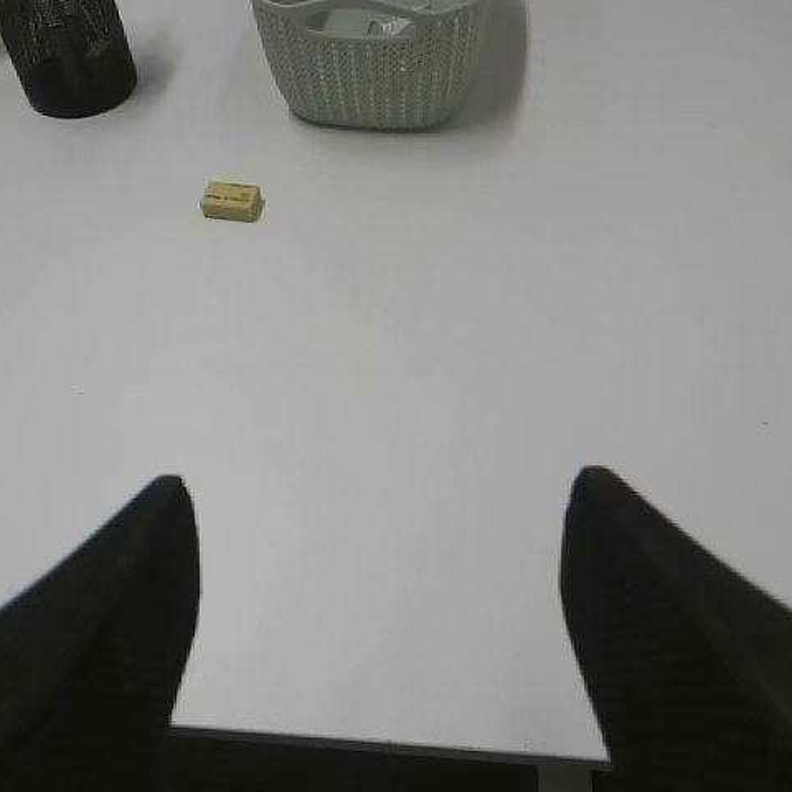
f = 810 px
[request] Check whether the basket at <380, 75> sits less than 0.2 meters away from the jaw tips. Answer yes or no.
[reply] No
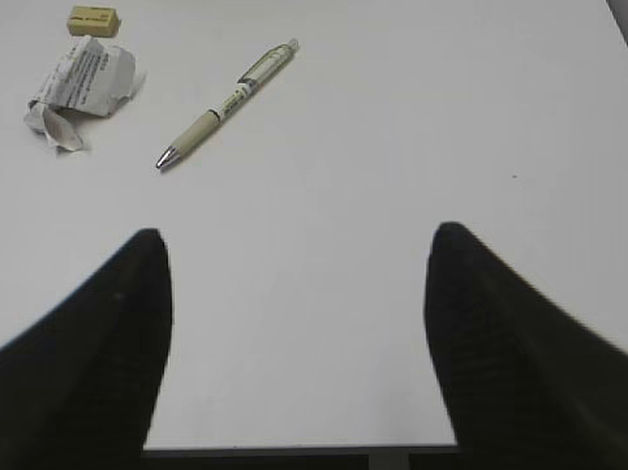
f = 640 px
[request] Check whether the pen sits less than 0.7 meters away from the jaw tips. Answer yes or no.
[reply] Yes
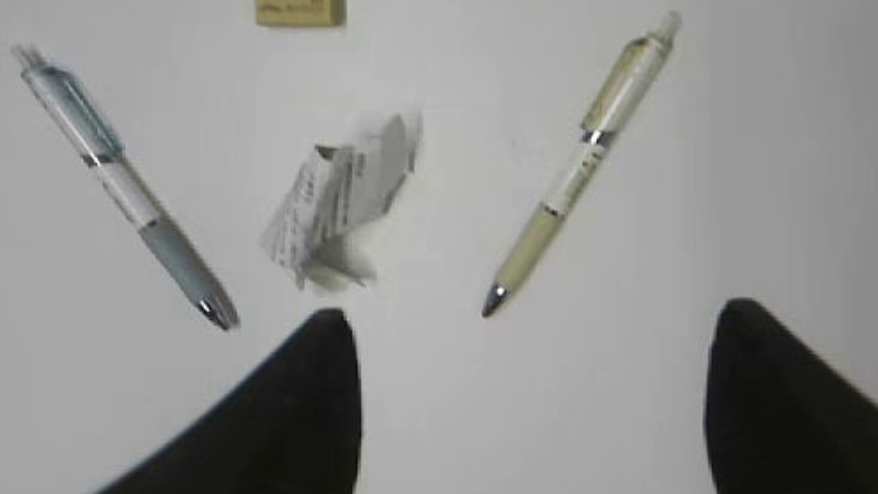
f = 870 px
[request] Check whether the waste paper at <335, 215> sits less than 0.18 meters away from the jaw tips. Answer yes or no.
[reply] No
